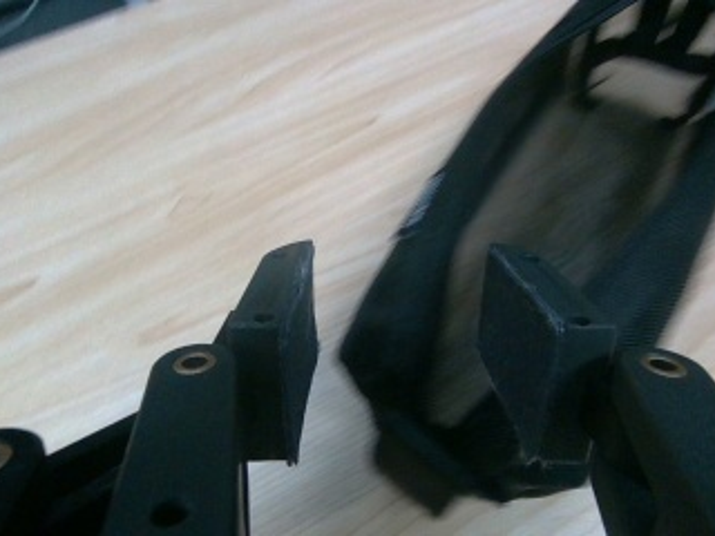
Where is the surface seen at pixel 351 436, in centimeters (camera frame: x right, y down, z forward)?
(-0.2, 5.8, 16.7)

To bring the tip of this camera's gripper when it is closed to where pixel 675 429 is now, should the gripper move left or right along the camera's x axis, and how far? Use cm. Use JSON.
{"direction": "right", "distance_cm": 2.9}

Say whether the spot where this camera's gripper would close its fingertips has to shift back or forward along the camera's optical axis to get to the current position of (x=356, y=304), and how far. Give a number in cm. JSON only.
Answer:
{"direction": "forward", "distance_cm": 8.0}

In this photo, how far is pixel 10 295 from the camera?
0.210m

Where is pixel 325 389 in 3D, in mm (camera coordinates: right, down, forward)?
(-12, 44, 176)

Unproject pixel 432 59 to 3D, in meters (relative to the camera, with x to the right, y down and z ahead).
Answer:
(0.042, -0.117, 0.271)

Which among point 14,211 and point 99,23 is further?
point 99,23

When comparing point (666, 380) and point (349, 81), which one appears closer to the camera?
point (666, 380)

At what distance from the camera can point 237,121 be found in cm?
25.7

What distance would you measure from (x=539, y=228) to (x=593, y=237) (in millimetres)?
21

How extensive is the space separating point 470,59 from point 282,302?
234mm

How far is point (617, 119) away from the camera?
0.225 metres

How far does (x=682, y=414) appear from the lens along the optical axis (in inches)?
2.37

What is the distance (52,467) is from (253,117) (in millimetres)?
224

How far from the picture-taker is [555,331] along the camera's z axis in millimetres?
76

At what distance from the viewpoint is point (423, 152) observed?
23.4 centimetres

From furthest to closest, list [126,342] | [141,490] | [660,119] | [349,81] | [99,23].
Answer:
[99,23] > [349,81] > [660,119] > [126,342] > [141,490]

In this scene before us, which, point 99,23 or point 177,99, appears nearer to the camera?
point 177,99

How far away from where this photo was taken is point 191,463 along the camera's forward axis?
5.4cm

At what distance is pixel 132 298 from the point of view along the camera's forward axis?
0.669 ft

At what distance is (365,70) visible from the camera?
0.271 metres

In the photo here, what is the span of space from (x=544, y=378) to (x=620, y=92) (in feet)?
0.677

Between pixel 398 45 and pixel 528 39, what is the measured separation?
0.073 meters

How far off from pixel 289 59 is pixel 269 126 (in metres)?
0.057

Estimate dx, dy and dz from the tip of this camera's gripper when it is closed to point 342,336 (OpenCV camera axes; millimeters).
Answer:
(-15, 19, 73)

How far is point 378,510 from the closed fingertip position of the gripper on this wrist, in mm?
80

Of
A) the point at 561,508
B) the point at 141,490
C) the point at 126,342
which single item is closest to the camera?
the point at 141,490
